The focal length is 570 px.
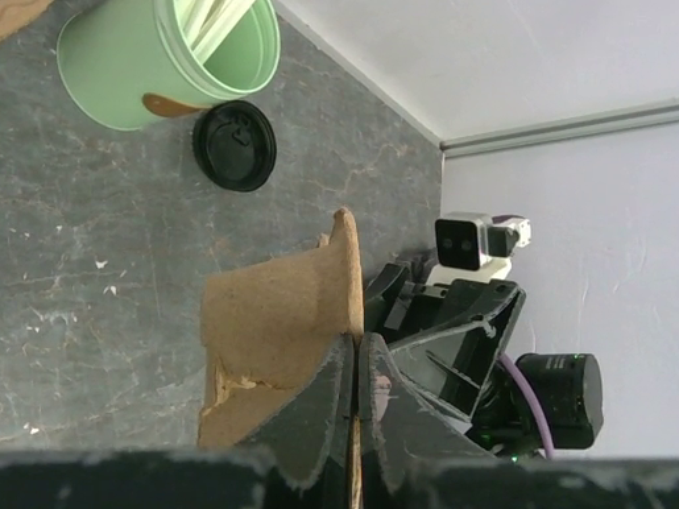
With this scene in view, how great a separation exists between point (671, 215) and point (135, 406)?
0.767m

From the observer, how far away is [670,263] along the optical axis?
31.84 inches

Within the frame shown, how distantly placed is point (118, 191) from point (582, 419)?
17.02 inches

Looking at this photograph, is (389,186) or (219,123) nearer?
(219,123)

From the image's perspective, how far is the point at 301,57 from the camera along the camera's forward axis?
0.734 meters

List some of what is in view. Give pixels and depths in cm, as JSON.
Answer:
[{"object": "loose black lid", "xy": [235, 147], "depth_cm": 61.1}]

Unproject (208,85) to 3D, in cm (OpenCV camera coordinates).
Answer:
(-9.5, -12.4, 42.4)

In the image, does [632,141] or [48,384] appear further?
[632,141]

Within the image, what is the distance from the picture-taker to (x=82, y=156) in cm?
49.7

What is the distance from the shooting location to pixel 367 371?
11.3 cm

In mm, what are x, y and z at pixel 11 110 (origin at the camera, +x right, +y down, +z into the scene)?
(-255, -112, 455)

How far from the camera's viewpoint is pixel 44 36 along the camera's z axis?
0.478 meters

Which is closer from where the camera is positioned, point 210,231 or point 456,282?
point 456,282

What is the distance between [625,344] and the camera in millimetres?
819

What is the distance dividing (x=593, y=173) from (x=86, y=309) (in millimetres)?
772

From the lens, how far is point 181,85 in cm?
42.9

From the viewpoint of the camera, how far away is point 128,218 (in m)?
0.528

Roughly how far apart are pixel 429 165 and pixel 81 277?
64.6cm
